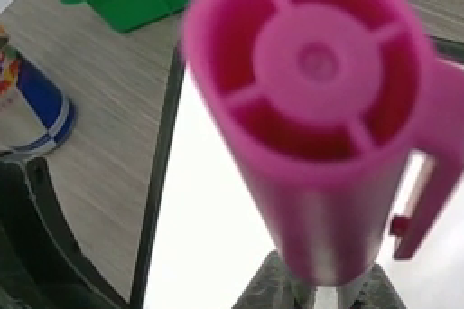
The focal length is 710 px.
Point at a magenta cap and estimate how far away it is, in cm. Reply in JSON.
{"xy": [325, 84], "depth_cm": 4.9}
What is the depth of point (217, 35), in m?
0.049
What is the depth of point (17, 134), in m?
0.453
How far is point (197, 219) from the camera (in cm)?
24.3
